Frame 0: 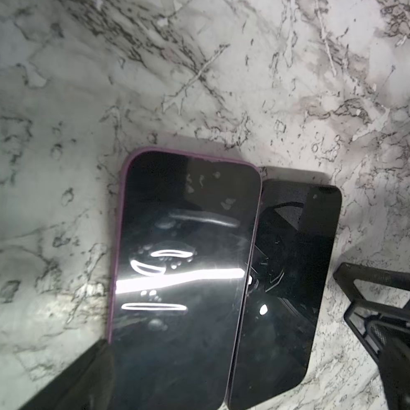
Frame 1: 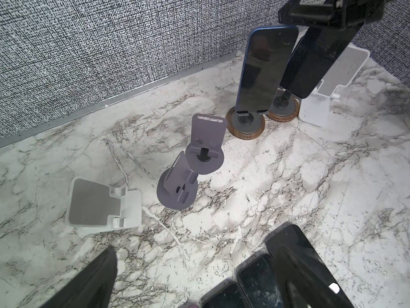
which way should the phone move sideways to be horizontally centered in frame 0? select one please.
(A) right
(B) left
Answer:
(B) left
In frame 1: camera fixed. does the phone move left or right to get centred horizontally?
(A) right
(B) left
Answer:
(B) left
